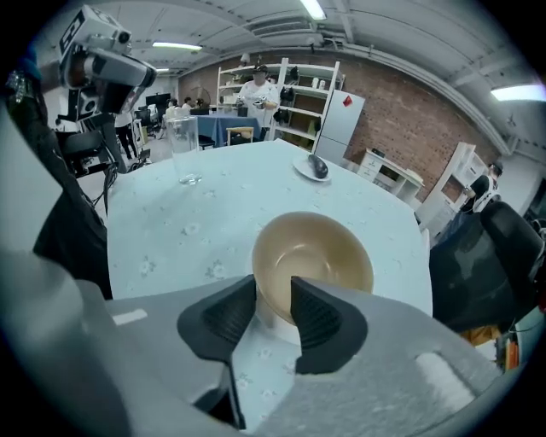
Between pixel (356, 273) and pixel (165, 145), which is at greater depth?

pixel (165, 145)

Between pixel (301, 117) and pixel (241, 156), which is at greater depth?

pixel (301, 117)

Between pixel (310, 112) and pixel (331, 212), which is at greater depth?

pixel (310, 112)

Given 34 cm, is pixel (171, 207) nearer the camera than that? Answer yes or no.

yes

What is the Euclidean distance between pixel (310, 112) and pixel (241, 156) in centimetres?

230.8

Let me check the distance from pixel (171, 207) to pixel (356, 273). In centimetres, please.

28.2

